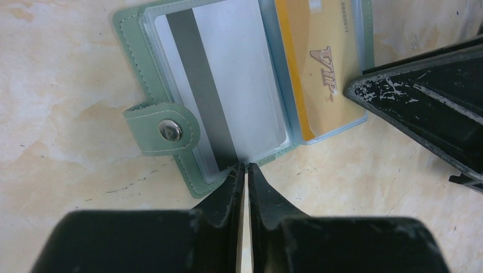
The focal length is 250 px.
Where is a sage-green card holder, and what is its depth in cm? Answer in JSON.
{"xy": [210, 120], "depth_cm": 13.3}
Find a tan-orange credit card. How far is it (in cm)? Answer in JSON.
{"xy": [316, 21], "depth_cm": 14.2}
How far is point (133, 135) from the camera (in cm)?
11.7
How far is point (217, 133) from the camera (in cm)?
13.7
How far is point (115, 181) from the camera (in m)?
0.126
